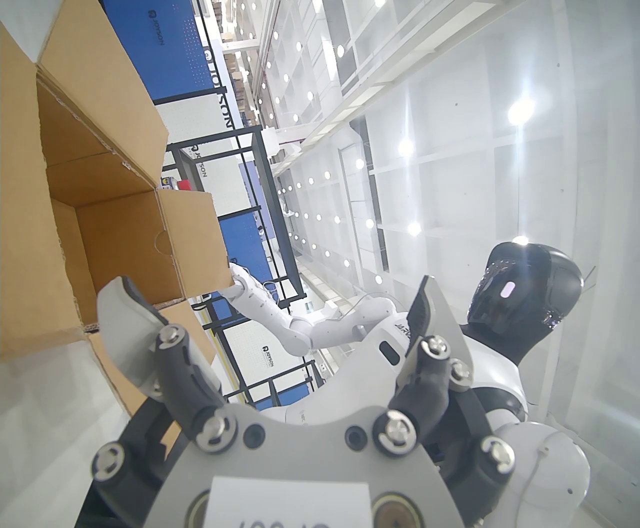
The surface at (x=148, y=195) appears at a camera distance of 45.3 cm.
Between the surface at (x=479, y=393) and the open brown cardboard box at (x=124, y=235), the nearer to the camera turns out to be the surface at (x=479, y=393).
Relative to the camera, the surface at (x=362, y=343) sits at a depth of 57.4 cm.
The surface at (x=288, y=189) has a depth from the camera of 763.9 cm.
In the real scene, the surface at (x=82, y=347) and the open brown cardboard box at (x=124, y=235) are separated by 20.8 cm, point to point.
